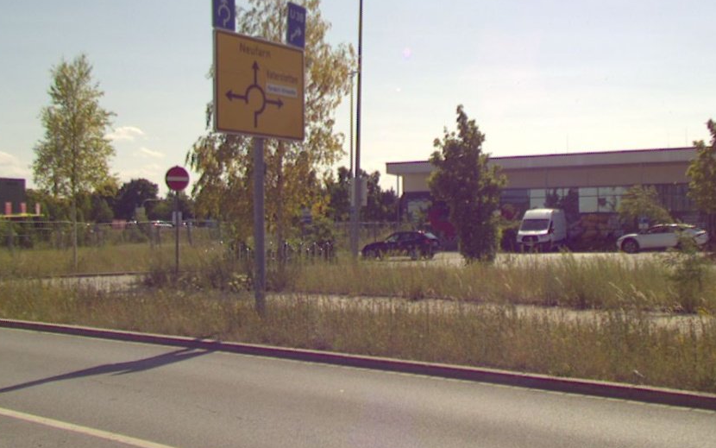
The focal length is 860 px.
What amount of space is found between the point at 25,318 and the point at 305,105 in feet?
18.7

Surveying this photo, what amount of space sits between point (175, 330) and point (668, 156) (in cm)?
5007

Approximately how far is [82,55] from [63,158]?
345cm

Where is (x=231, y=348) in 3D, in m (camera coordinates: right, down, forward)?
(-1.52, 1.45, 10.35)

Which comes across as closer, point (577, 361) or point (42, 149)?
point (577, 361)

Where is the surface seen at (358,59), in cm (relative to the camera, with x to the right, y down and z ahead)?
(1, -418, 2239)

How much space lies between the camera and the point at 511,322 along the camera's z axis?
10778 mm

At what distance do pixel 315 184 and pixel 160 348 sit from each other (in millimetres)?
10626

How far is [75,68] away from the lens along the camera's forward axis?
27.0 metres

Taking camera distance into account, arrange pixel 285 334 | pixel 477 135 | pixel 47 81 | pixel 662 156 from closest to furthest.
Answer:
pixel 285 334 → pixel 477 135 → pixel 47 81 → pixel 662 156

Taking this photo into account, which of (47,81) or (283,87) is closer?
(283,87)

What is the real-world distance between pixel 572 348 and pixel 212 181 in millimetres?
13713

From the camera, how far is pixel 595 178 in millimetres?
62552

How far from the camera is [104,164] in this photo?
27115mm

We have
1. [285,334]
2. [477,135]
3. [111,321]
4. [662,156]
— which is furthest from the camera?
[662,156]

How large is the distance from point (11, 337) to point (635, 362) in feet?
27.5

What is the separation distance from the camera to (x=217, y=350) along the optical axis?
1046 cm

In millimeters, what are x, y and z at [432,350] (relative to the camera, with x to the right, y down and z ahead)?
(794, 1323, 9289)

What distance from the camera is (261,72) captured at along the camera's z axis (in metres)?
12.4

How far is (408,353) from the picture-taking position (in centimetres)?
946

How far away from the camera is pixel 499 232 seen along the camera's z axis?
24436 millimetres

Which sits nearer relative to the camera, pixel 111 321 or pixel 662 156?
pixel 111 321

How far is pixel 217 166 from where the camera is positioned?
850 inches
